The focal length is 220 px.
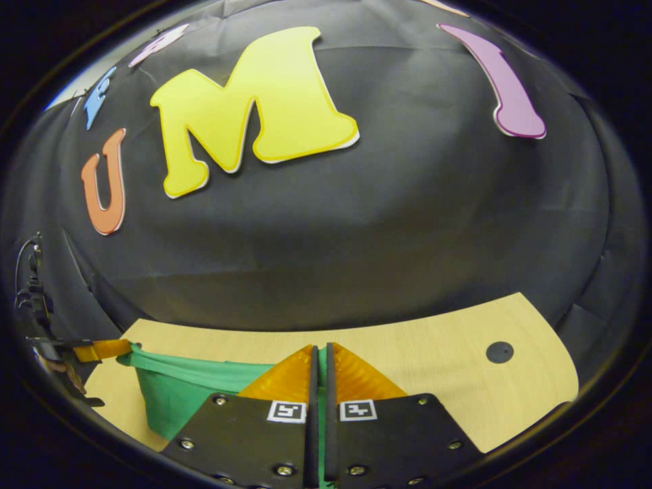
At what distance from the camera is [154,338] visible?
400 mm

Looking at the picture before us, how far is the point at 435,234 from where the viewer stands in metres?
0.29

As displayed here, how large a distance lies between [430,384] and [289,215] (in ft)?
1.15

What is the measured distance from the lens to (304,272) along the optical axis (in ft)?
1.13

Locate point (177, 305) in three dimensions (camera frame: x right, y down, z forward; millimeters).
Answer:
(-351, 163, 409)

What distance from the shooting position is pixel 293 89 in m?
0.23

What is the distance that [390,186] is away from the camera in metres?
0.27

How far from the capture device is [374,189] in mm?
279

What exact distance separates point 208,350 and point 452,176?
0.58 meters

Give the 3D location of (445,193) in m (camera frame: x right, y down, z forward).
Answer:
(0.168, -0.082, 0.267)

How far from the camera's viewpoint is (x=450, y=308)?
14.08 inches

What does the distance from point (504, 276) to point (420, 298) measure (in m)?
0.18

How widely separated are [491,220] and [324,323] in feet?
1.20

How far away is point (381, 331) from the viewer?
358 mm

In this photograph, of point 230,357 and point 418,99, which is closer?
point 418,99

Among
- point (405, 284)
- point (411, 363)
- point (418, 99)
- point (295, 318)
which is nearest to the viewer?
point (418, 99)

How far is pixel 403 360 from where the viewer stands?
0.28m

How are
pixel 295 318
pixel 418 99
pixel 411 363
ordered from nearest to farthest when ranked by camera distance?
pixel 418 99
pixel 411 363
pixel 295 318

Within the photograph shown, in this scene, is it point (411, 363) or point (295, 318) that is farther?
point (295, 318)

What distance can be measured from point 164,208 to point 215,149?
0.17m

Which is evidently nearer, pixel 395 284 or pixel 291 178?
pixel 291 178

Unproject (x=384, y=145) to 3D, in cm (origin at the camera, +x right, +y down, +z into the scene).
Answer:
(7.7, -14.9, 25.3)

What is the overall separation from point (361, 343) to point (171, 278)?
0.41 metres
